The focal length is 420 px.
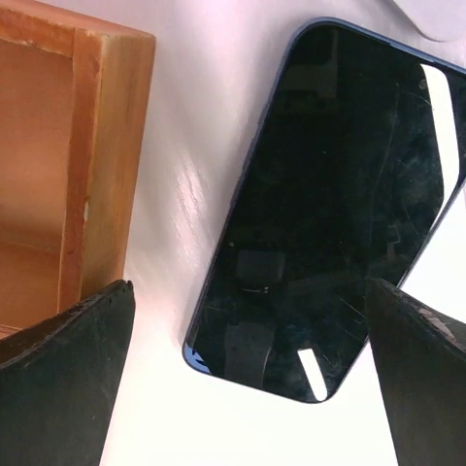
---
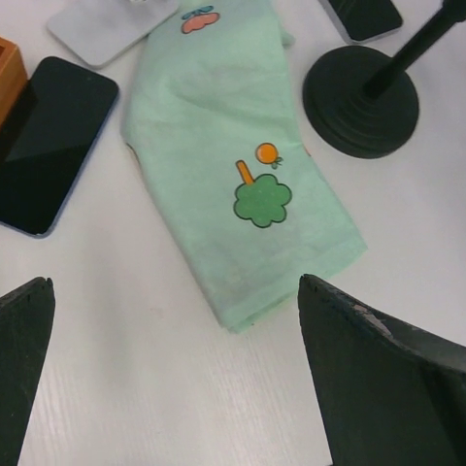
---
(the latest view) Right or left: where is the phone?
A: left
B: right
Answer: A
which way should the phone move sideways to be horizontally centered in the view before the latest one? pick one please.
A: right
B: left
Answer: B
